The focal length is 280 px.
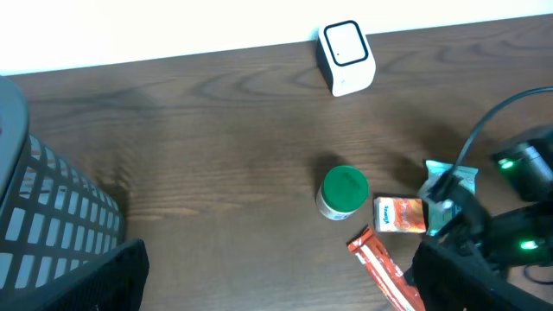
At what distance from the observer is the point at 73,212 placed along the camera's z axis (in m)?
0.308

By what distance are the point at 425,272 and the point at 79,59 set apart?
2.375 feet

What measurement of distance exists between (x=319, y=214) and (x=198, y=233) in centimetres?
20.3

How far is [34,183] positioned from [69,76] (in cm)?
44.7

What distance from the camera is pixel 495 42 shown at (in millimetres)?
637

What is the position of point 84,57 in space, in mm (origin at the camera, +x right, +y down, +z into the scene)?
(-409, -207, 584)

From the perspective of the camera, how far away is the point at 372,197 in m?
0.488

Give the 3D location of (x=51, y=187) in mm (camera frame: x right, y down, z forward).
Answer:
(-226, 32, 276)

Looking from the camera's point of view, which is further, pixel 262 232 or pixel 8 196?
pixel 262 232

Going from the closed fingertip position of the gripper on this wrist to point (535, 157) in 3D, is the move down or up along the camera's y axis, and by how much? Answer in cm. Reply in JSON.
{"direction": "up", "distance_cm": 3.2}

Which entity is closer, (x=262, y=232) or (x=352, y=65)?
(x=262, y=232)

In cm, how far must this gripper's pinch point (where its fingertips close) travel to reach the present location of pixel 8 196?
25.3

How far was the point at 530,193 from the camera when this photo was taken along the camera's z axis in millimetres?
273

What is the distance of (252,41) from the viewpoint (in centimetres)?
61.6

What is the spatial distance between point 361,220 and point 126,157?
1.429 feet

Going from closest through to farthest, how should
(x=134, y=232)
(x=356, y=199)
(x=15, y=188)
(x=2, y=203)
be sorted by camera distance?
1. (x=2, y=203)
2. (x=15, y=188)
3. (x=356, y=199)
4. (x=134, y=232)

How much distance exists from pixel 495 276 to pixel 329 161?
448 millimetres

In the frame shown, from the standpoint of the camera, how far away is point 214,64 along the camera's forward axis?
0.605 m

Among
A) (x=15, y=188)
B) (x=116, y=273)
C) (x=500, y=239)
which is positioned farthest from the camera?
(x=500, y=239)

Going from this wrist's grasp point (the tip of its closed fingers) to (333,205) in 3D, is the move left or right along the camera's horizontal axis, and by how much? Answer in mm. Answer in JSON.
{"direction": "right", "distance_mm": 79}

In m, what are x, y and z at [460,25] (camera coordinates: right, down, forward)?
(0.430, -0.309, 0.658)

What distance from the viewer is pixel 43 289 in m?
0.062

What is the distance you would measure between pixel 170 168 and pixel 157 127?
0.094 metres

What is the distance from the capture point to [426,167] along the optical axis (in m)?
0.509

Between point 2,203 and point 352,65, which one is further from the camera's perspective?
point 352,65

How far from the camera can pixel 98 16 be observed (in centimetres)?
51.0

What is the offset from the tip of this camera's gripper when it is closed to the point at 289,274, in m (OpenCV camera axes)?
(0.018, 0.151, 0.342)
